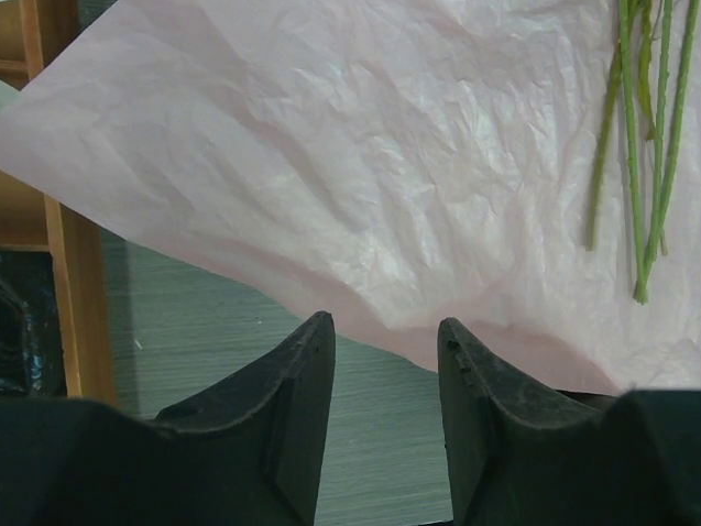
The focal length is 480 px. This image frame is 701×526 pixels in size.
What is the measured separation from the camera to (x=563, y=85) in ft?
0.99

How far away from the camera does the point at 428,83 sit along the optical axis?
278mm

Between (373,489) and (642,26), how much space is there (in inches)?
14.93

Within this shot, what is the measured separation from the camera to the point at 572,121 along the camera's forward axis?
0.31 metres

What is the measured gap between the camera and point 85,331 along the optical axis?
0.27 metres

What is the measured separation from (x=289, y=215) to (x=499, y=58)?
16.2cm

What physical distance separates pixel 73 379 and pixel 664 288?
0.40 metres

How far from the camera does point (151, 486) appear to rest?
0.04 meters

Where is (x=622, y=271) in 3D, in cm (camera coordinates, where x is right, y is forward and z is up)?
(20.6, 34.2, -0.6)

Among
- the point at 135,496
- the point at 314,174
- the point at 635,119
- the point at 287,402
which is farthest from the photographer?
the point at 635,119

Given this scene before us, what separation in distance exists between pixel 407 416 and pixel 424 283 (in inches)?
4.05

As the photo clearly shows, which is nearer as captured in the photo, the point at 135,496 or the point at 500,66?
the point at 135,496

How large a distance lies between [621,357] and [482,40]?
0.858 ft

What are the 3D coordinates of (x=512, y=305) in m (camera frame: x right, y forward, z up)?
(0.117, 0.335, -0.031)

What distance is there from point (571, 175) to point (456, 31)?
125 mm

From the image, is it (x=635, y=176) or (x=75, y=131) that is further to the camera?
(x=635, y=176)

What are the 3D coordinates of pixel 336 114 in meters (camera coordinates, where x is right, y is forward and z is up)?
(-0.007, 0.273, 0.084)

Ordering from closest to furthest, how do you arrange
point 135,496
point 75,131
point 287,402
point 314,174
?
point 135,496, point 287,402, point 75,131, point 314,174

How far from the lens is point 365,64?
267 millimetres

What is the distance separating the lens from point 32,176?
23.7 cm

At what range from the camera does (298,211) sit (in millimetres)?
295

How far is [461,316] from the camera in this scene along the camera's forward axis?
33.2 centimetres

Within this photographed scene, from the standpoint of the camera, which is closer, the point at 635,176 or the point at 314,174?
the point at 314,174
